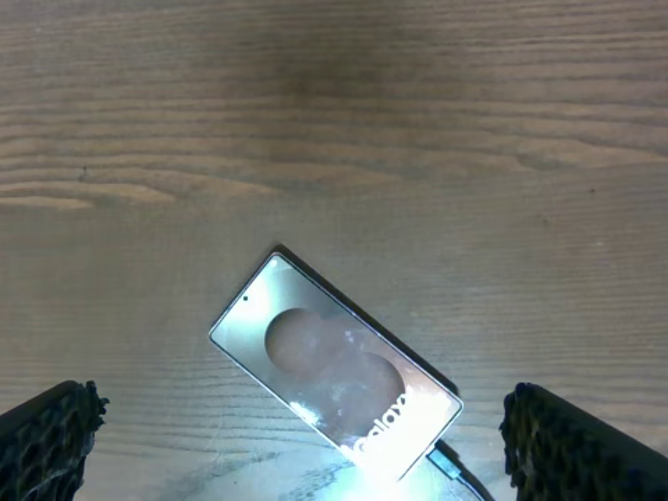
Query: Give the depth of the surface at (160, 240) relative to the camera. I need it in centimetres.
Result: 31.1
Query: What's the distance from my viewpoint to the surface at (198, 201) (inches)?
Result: 12.3
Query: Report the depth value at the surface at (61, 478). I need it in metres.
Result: 0.085
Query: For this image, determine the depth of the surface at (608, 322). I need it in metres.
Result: 0.314
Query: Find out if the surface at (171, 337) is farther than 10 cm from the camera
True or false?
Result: true
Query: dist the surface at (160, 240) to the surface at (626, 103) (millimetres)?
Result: 334
